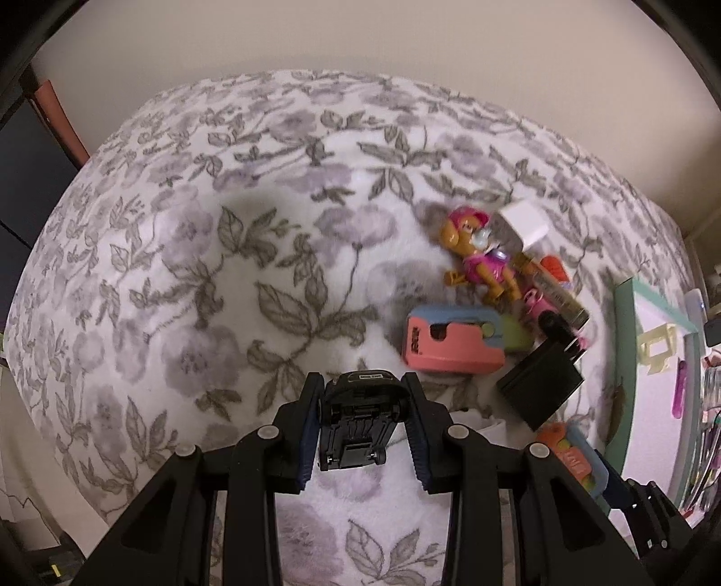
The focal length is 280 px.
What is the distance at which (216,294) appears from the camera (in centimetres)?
19.8

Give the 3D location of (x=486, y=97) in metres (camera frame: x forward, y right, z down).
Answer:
(0.305, 0.200, -0.335)

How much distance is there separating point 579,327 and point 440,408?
144mm

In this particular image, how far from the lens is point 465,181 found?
240mm

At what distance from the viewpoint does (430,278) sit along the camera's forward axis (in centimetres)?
20.4

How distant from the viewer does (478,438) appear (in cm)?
7.1

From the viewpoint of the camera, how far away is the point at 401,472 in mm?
158

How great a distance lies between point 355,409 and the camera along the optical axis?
0.10 metres

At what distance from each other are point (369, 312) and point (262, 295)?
81mm

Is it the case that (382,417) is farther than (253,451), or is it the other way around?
(382,417)

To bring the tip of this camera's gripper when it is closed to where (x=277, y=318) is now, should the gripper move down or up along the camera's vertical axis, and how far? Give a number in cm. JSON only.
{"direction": "up", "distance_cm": 2.9}

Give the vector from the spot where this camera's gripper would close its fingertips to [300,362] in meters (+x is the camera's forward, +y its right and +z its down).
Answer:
(0.052, -0.040, 0.001)

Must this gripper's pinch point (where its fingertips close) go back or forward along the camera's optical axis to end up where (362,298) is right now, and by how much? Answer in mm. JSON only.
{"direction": "forward", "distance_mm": 68}

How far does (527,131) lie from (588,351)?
1.030 ft

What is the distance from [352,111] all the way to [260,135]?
11.8cm

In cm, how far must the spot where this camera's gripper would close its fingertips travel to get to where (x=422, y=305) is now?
7.7

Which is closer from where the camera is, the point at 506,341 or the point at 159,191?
the point at 506,341

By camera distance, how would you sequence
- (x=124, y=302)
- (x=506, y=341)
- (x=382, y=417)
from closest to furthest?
(x=382, y=417)
(x=506, y=341)
(x=124, y=302)

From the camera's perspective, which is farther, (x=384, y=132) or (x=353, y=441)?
(x=384, y=132)

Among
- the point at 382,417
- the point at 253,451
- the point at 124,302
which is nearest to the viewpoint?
the point at 253,451

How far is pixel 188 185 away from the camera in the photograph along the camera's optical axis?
0.24 m

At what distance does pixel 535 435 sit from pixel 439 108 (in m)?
0.39

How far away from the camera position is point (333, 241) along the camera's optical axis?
21.4 centimetres

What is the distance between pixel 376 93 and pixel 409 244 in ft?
0.87

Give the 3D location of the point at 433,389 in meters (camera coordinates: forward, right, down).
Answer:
(0.177, 0.050, 0.054)

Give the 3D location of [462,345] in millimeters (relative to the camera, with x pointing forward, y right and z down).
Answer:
(168, 66, 23)

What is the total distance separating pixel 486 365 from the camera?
16.6 centimetres
